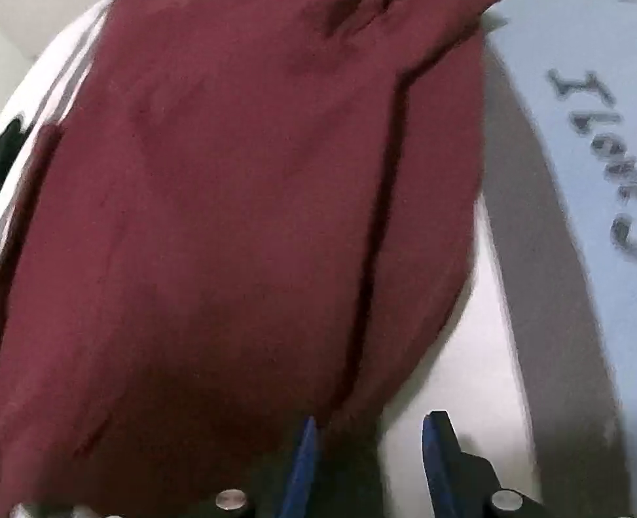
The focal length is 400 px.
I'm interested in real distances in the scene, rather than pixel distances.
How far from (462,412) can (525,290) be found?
0.177 feet

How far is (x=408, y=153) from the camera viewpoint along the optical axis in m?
0.185

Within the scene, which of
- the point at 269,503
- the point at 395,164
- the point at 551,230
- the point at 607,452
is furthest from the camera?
the point at 395,164

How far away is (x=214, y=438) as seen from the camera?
0.146m

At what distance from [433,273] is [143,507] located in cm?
16.2

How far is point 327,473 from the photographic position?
135 mm

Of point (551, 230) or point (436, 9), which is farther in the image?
point (436, 9)

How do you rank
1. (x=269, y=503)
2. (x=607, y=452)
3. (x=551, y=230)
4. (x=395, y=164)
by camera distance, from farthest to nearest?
(x=395, y=164) → (x=551, y=230) → (x=607, y=452) → (x=269, y=503)

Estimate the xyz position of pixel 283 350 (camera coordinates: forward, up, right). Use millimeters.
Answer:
(151, -34, -14)

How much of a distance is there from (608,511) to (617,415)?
0.119ft

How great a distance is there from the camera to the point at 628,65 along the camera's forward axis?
17.9cm

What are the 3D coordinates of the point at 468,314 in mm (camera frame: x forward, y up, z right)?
(146, -20, 57)

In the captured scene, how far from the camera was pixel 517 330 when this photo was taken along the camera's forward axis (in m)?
0.136

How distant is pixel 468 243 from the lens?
157 mm

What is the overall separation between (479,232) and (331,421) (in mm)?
97

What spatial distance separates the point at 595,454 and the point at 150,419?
18.0 cm

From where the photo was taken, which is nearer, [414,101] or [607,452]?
[607,452]

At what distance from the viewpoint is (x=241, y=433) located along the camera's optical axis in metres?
0.144

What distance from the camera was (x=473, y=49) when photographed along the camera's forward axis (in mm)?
210

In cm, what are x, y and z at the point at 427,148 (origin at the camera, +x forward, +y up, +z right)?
(18.4, 5.4, 5.1)

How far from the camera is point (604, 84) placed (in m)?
0.177

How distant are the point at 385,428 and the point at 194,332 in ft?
0.290

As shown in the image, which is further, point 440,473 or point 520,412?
point 520,412
